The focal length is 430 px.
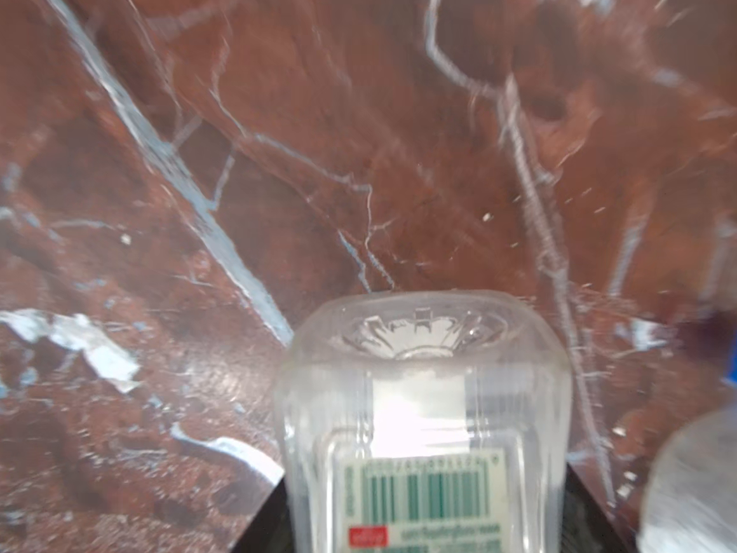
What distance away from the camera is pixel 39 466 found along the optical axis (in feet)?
0.550

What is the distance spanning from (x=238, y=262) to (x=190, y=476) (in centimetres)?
7.1

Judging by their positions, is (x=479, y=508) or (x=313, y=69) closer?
(x=479, y=508)

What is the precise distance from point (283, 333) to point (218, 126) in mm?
66

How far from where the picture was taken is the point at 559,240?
13.4 centimetres

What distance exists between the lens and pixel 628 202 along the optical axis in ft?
0.422

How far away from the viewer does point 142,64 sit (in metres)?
0.143

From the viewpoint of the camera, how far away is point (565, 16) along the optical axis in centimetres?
12.3

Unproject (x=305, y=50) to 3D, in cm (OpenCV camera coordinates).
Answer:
(-1.9, -6.7, 13.6)

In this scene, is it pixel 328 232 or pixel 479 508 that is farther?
pixel 328 232

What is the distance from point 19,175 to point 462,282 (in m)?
0.146

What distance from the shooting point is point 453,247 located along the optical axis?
13.8cm

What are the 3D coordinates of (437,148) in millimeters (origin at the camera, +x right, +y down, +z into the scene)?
(23, -39, 134)

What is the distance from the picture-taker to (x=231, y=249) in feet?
0.486

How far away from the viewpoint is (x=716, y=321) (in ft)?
0.428

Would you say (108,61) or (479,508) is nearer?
(479,508)

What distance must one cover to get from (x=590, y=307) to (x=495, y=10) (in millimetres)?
96
